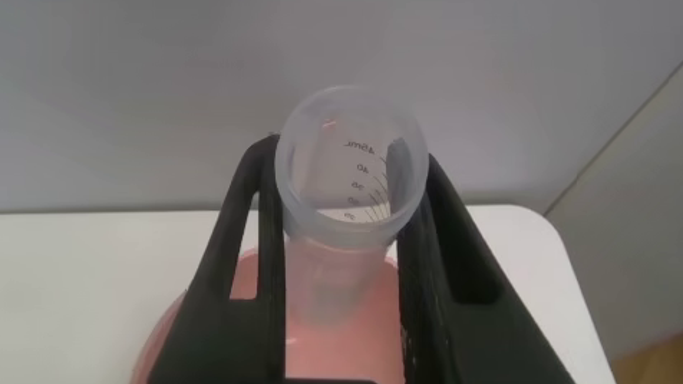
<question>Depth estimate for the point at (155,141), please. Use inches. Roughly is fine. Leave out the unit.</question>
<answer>10</answer>
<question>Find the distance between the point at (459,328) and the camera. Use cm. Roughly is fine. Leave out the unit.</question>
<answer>8</answer>
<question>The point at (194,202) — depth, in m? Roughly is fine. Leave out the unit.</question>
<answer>0.30</answer>
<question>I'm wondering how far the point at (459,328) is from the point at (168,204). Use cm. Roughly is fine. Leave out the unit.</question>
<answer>26</answer>
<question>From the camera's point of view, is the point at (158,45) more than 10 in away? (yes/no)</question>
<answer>No.</answer>
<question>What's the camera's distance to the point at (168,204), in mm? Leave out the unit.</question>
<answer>304</answer>
